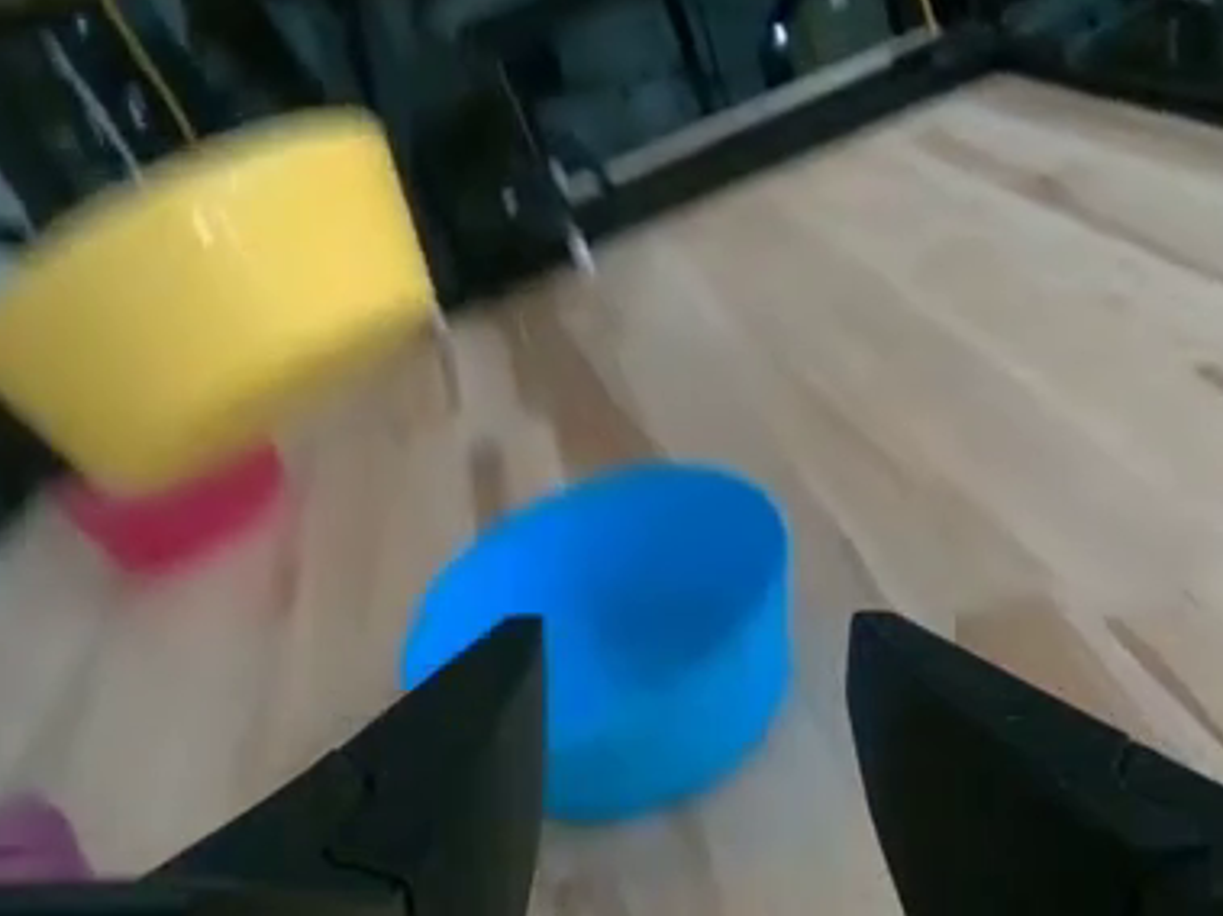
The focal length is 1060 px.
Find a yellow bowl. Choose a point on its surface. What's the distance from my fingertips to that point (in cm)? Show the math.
Where the fingertips would meet: at (715, 654), depth ≈ 10.9 cm
Yellow bowl: at (224, 282), depth ≈ 22.4 cm
Ahead = object depth − fingertip depth = 22.4 − 10.9 = 11.5 cm
Right of the fingertips ≈ -9.3 cm
Down from the fingertips ≈ -6.0 cm
Straight-line distance = √(ahead² + right² + down²) = √(11.5² + (-9.3)² + (-6.0)²) = 16.0 cm
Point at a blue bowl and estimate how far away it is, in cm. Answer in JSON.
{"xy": [640, 556], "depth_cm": 36.2}
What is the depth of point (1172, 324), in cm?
39.3
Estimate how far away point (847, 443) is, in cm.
40.9
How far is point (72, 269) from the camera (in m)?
0.216
